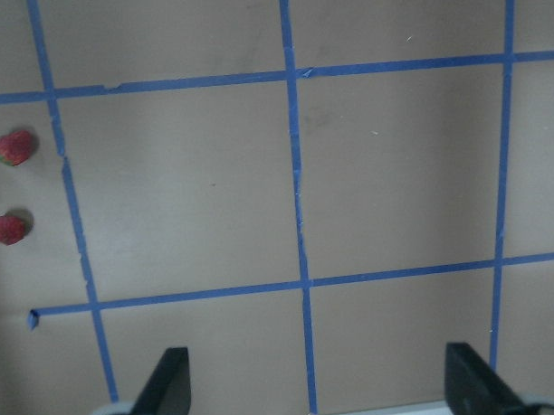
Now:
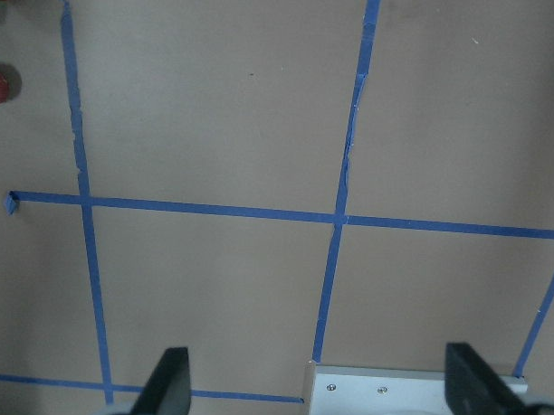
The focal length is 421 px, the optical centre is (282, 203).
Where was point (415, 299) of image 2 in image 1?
[385, 340]
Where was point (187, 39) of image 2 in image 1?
[160, 168]
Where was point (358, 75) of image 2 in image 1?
[295, 171]
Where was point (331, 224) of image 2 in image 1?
[300, 289]
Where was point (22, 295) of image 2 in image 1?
[46, 400]
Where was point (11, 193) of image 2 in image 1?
[32, 311]
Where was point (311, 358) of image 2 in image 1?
[309, 411]
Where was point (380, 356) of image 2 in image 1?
[368, 398]
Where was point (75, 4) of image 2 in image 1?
[72, 157]
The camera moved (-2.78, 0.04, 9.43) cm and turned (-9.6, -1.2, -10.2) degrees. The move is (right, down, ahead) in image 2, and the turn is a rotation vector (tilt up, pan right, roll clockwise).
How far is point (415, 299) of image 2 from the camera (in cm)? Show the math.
Match in image 1: (385, 340)
Lens distortion: small
Corrected for the turn = (385, 340) rotated by (9.6, 1.2, 10.2) degrees = (371, 282)
Disparity in x = 371 - 415 = -44 px
Pixels from centre = 371 - 282 = 89 px
Depth = (focal length · move right - pixels from centre · move ahead) / disparity = (421 · (-2.78) - 89 · 9.43) / (-44) = (-1170.38 - 839.27) / (-44) = -2009.65 / (-44) = 45.7 cm
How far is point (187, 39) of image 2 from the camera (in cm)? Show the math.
Match in image 1: (160, 168)
Lens distortion: small
Corrected for the turn = (160, 168) rotated by (9.6, 1.2, 10.2) degrees = (180, 75)
Disparity in y = 75 - 39 = 36 px
Pixels from centre = 75 - 203 = -128 px
Depth = (focal length · move down - pixels from centre · move ahead) / disparity = (421 · 0.04 - (-128) · 9.43) / 36 = (16.84 - (-1207.04)) / 36 = 1223.88 / 36 = 34.0 cm
